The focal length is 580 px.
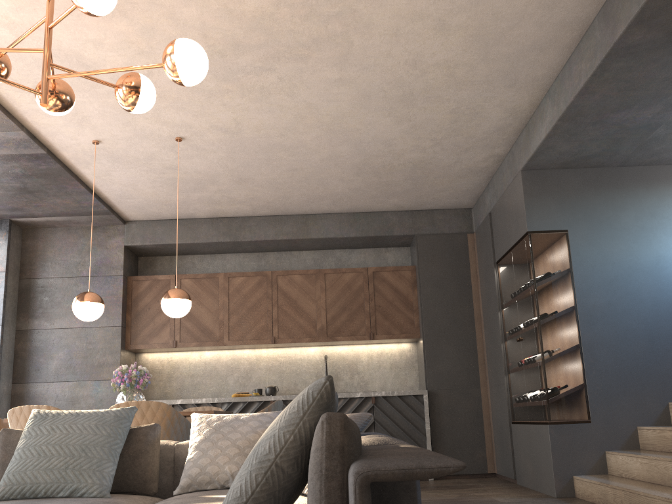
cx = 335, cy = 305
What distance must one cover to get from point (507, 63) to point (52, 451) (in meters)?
3.69

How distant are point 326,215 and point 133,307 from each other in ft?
8.17

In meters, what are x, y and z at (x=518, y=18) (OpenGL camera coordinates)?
(1.12, 1.77, -3.58)

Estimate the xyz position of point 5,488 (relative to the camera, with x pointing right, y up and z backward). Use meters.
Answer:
(-1.44, -0.80, -2.53)

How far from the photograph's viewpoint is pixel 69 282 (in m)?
6.66

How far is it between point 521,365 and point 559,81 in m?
2.45

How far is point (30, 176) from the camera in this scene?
5.40 meters

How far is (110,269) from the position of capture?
6688 millimetres

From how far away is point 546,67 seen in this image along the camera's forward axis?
410 cm

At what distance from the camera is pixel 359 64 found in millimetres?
3980

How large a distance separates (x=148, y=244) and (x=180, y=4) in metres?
3.77

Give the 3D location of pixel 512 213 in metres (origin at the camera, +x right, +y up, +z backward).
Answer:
(1.63, 0.84, -5.35)

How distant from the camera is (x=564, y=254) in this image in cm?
494

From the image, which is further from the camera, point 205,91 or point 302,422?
point 205,91

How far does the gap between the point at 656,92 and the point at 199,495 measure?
3.84m

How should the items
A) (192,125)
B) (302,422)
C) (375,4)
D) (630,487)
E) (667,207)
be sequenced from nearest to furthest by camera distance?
(302,422) < (375,4) < (630,487) < (192,125) < (667,207)

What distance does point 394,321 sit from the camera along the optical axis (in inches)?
264

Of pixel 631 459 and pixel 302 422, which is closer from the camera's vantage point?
pixel 302 422

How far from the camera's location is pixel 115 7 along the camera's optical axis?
3350mm

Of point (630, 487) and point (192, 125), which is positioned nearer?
point (630, 487)

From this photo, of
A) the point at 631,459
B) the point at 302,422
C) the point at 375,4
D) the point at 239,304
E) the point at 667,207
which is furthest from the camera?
the point at 239,304

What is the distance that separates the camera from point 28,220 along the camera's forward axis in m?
6.52

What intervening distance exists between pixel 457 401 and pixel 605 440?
192 cm
